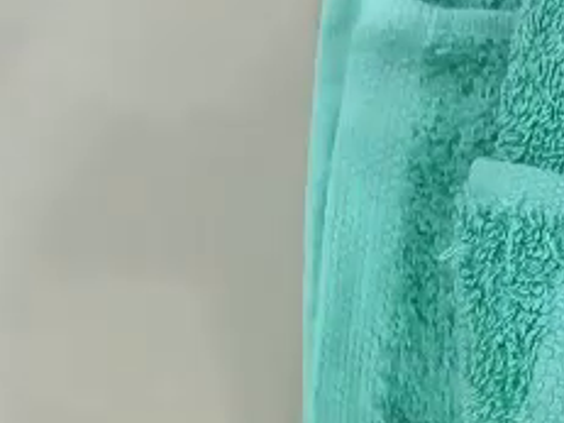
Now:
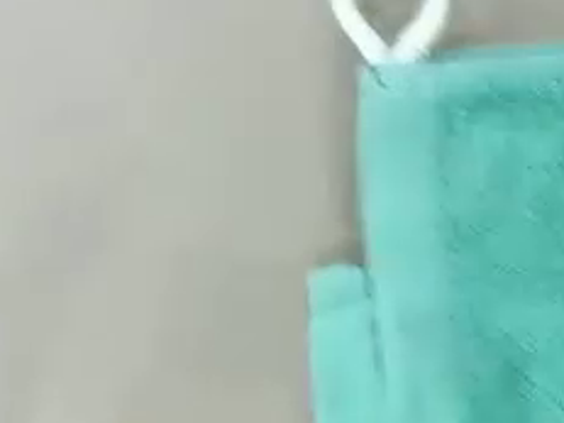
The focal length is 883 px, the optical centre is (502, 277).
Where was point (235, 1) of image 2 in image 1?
out of view
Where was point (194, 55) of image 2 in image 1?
out of view
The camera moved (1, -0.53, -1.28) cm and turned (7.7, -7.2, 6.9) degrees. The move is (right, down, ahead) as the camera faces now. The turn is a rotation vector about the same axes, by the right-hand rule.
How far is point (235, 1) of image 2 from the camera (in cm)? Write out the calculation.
Same point in image 1: out of view, so can't triangulate
Estimated depth: about 21.7 cm
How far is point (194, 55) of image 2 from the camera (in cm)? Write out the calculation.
Same point in image 1: out of view, so can't triangulate
Estimated depth: about 22.1 cm
